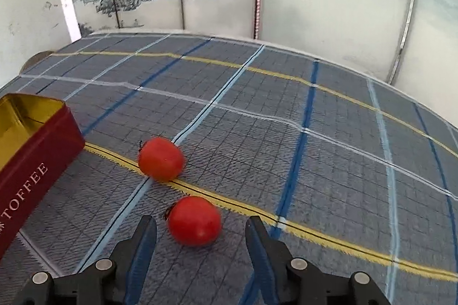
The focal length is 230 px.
Depth of the red tomato at x=194, y=224 from the viewer? A rough figure will do. Write numbers in words.
Answer:
Five inches
Determine whether the red tomato at x=194, y=224 is narrower than 2 inches. Answer yes or no.
Answer:
Yes
